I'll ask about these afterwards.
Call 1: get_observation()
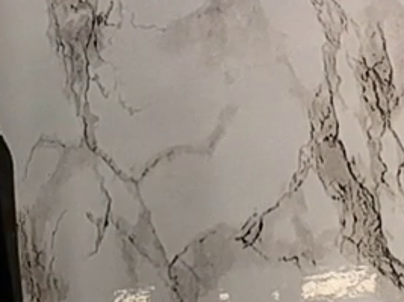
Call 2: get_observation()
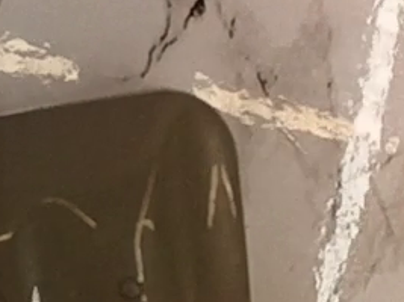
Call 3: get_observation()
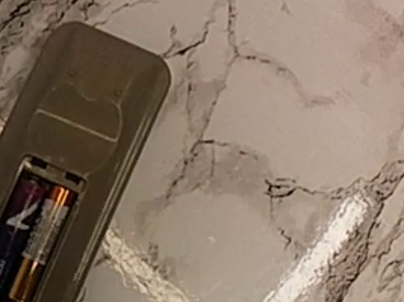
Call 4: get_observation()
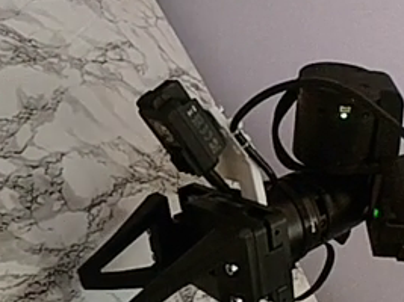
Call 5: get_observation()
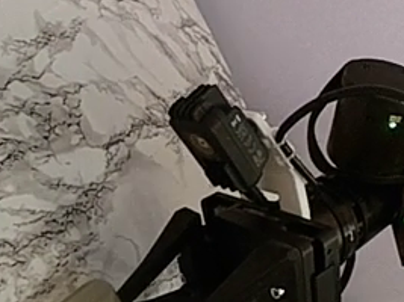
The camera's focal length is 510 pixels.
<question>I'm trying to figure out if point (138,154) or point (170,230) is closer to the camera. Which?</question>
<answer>point (170,230)</answer>
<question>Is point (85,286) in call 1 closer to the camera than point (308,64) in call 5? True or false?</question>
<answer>True</answer>
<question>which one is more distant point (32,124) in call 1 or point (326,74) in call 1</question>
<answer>point (32,124) in call 1</answer>
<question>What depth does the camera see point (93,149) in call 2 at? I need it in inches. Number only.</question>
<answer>2.5</answer>
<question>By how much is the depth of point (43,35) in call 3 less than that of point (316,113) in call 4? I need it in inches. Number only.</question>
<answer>4.8</answer>
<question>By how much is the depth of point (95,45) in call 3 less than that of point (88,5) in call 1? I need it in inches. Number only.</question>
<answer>3.3</answer>
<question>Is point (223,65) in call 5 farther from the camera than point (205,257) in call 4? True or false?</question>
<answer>True</answer>
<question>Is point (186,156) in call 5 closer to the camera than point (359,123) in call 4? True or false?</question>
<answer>False</answer>
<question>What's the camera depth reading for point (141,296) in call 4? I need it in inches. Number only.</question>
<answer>10.4</answer>
